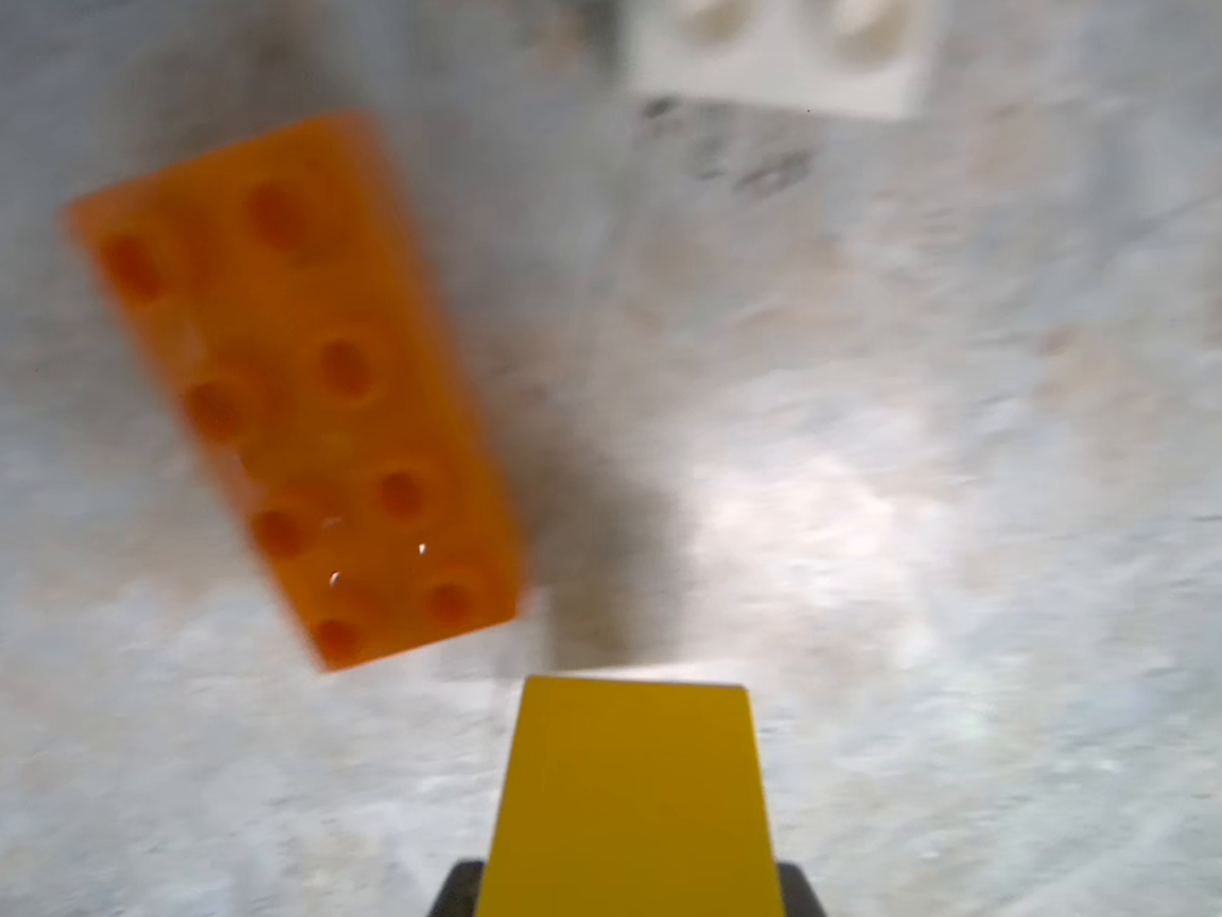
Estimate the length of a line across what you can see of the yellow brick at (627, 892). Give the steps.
True size ~ 3.6 cm
Edge pixels: (481, 892), (779, 892)
Size in pixels = 779 - 481 = 298 px
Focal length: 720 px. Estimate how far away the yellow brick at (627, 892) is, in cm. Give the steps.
Depth = focal length * true size / size in pixels = 720 * 3.6 / 298 = 8.7 cm
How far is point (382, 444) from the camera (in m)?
0.09
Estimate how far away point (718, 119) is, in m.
0.10
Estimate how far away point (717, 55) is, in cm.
7.5
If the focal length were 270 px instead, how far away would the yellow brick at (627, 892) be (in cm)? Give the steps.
Depth = focal length * true size / size in pixels = 270 * 3.6 / 298 = 3.3 cm
